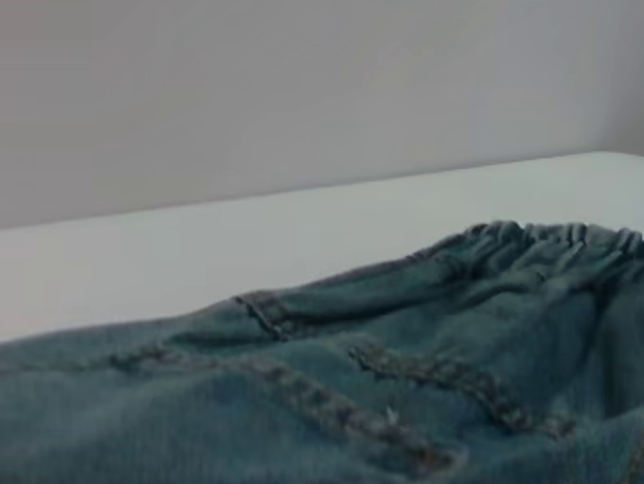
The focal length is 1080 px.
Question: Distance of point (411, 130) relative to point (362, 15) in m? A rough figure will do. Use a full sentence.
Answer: Measured point to point, point (362, 15) and point (411, 130) are 0.09 m apart.

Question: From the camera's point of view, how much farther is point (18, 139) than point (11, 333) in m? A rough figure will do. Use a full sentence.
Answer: With point (11, 333) set to zero depth, point (18, 139) sits at 0.09 m.

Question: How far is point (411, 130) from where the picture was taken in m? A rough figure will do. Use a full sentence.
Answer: From the viewpoint of this photo, point (411, 130) is 0.64 m away.

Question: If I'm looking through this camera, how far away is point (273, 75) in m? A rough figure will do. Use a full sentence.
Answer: The range from the camera to point (273, 75) is 0.55 m.

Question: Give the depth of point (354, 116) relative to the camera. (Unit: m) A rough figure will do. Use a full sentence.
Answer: Point (354, 116) has a depth from the camera of 0.60 m.

